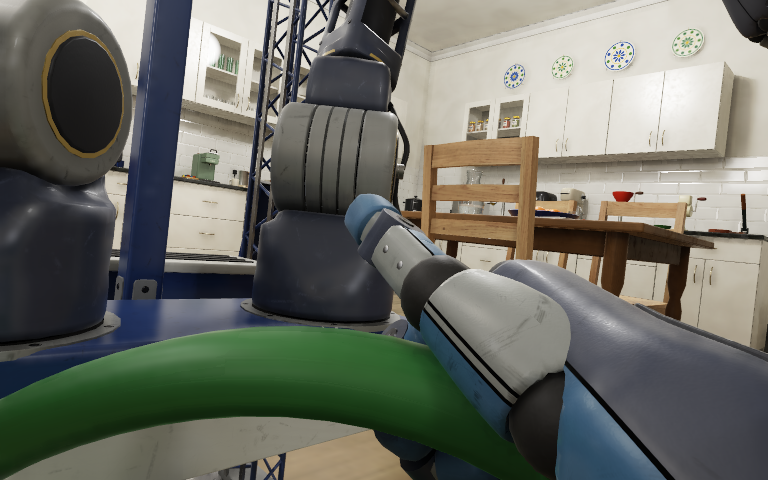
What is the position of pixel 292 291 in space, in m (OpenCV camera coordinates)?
(-0.081, 0.046, 0.417)

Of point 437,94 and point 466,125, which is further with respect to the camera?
point 437,94

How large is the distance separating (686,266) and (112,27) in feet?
12.710

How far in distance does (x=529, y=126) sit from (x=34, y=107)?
15.737ft

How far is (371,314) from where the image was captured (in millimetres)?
435

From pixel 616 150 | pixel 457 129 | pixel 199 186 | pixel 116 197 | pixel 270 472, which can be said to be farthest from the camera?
pixel 457 129

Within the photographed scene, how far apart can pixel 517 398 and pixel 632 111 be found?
4525mm

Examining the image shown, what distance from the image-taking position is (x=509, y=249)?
2.993 m

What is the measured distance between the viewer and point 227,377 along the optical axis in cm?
9.5

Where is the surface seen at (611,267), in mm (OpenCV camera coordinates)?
(713, 86, 1475)

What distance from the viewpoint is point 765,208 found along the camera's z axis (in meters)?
3.514

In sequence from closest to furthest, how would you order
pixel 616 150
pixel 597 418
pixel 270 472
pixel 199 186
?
pixel 597 418 < pixel 270 472 < pixel 199 186 < pixel 616 150

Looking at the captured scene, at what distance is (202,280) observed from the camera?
63.4 cm

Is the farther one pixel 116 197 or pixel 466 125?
pixel 466 125

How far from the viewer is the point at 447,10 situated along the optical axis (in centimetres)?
489.5

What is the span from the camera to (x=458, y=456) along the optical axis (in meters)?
0.092

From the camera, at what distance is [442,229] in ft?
5.074

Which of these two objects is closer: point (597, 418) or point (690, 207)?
point (597, 418)

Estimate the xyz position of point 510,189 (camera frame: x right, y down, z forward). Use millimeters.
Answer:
(365, -146, 1360)

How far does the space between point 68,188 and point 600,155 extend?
444.4 cm

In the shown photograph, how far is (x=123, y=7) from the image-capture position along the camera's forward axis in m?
3.424

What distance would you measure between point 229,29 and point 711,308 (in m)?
4.489

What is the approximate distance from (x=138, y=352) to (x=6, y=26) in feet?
0.780
